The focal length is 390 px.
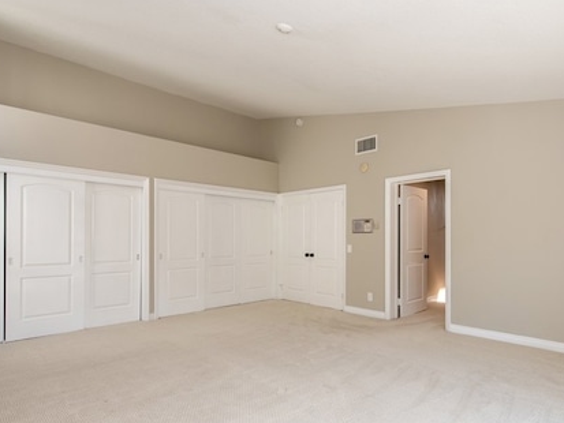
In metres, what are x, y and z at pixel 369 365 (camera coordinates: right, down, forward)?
(0.83, 1.45, 3.57)

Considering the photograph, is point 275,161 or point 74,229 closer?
point 74,229

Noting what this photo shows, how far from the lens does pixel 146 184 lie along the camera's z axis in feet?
18.9

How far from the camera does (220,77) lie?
17.0 feet

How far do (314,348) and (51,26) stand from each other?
4343 mm

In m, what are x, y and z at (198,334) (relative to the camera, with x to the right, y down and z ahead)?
(-1.00, 1.51, 4.78)

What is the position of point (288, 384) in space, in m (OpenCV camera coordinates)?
(0.06, 1.42, 3.14)

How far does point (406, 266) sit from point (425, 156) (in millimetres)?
1693

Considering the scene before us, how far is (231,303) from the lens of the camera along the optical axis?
668 cm

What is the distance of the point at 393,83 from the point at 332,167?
7.24 feet

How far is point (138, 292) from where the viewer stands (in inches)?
223

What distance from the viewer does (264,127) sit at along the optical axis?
7.72 m

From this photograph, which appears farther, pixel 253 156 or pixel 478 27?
pixel 253 156

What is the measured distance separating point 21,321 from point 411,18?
5.12 m

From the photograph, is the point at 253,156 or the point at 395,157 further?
the point at 253,156

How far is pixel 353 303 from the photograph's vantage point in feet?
19.8

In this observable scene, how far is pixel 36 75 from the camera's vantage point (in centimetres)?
530

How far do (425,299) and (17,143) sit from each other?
595 centimetres

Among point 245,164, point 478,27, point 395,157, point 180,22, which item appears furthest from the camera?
point 245,164

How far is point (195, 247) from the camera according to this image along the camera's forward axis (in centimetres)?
627

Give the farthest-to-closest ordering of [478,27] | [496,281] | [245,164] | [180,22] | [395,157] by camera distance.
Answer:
[245,164]
[395,157]
[496,281]
[180,22]
[478,27]

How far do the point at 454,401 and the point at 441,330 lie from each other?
223 cm

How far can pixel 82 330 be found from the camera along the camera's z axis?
16.6 ft
